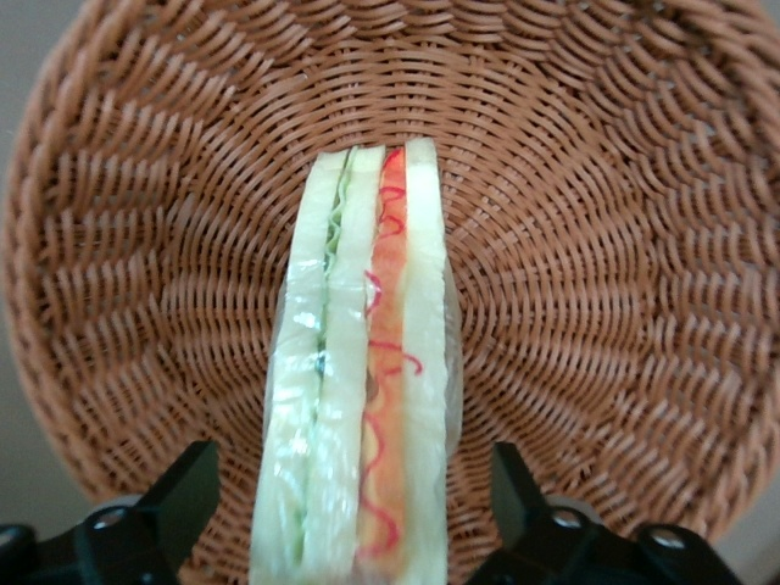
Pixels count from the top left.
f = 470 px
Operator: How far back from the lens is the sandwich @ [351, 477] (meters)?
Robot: It's about 0.118m away.
